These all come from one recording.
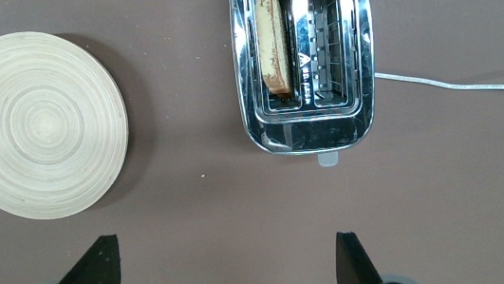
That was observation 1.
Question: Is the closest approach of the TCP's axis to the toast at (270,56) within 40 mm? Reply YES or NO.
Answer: NO

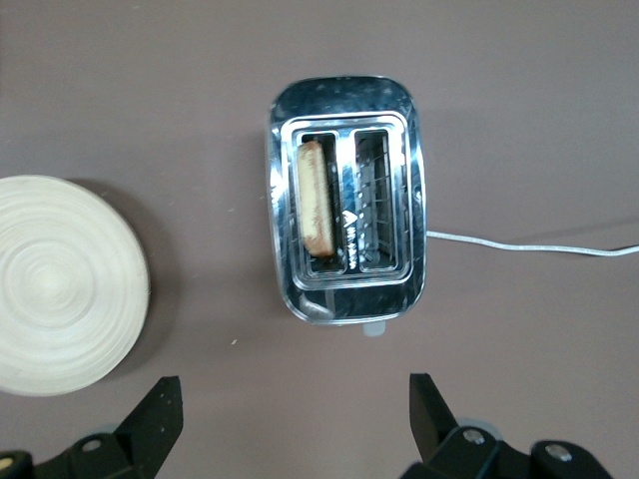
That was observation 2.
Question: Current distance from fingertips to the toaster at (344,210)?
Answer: Approx. 237 mm

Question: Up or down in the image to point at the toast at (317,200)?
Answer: Up

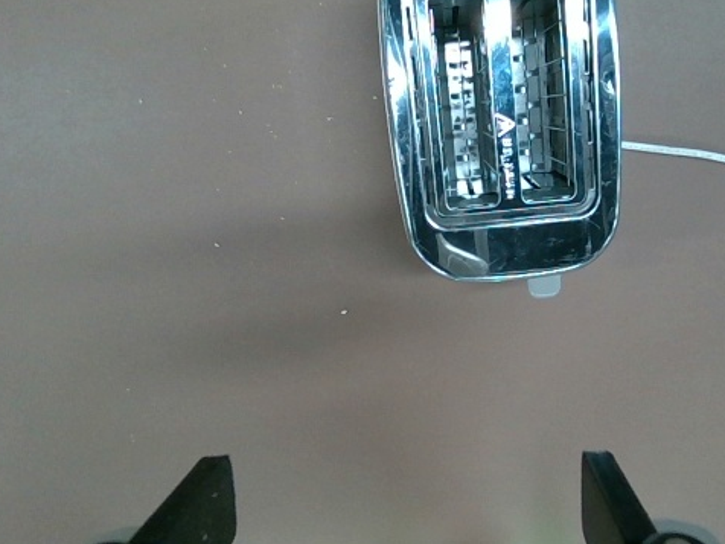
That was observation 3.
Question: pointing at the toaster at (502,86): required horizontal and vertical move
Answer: 49 mm to the right and 139 mm up

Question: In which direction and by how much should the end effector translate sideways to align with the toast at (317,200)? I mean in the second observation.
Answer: 8 mm to the right

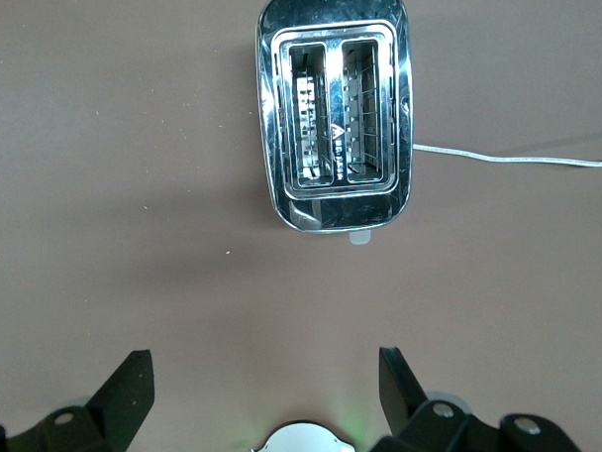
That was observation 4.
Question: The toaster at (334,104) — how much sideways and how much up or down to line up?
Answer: 55 mm to the right and 144 mm up

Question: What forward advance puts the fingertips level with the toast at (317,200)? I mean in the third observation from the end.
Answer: Approx. 218 mm

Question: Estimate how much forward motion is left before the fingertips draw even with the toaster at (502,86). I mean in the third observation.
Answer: Approx. 235 mm

